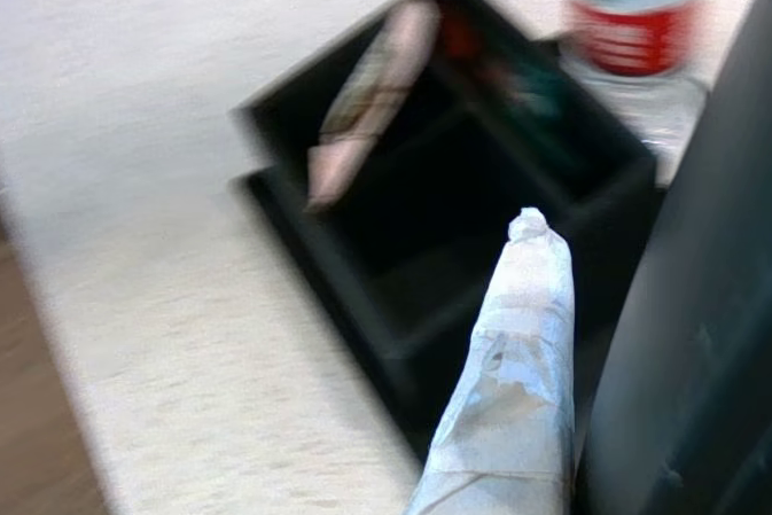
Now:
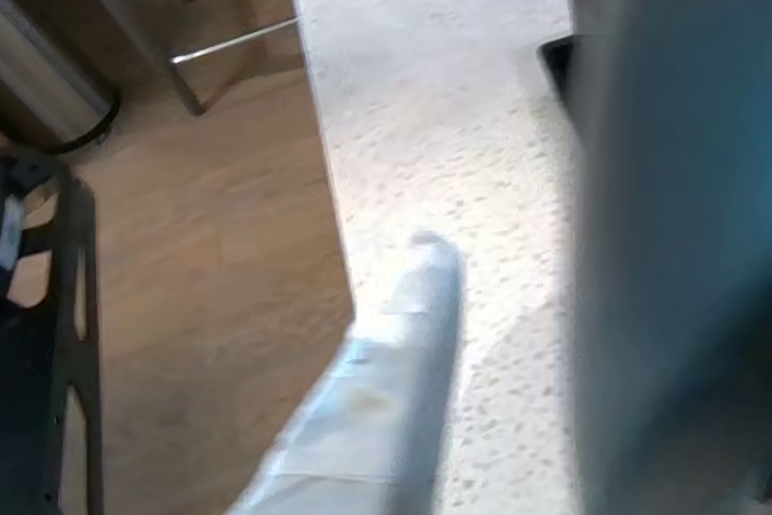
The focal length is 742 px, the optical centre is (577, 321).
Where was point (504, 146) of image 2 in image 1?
[212, 267]
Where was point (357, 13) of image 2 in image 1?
[58, 173]
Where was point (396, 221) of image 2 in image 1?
[118, 349]
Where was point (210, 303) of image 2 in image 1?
out of view
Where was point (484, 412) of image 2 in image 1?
[221, 496]
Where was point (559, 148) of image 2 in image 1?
[266, 261]
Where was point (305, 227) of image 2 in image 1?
[67, 395]
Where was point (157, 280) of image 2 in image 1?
out of view
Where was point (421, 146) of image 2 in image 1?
[135, 281]
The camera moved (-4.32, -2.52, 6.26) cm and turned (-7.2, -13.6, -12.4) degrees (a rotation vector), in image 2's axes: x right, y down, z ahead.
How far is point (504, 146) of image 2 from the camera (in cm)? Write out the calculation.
Same point in image 1: (212, 267)
Lens distortion: small
Corrected for the turn = (212, 267) rotated by (7.2, 13.6, 12.4) degrees = (433, 125)
Shift in x = 433 - 504 = -71 px
Pixels from centre = 433 - 577 = -144 px
Depth = (focal length * move right - pixels from centre * move ahead) / shift = (742 * (-4.32) - (-144) * 6.26) / (-71) = (-3205.44 - (-901.44)) / (-71) = -2304 / (-71) = 32.5 cm
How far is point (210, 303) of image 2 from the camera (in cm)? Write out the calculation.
Same point in image 1: out of view, so can't triangulate
Depth by eye: about 123.3 cm
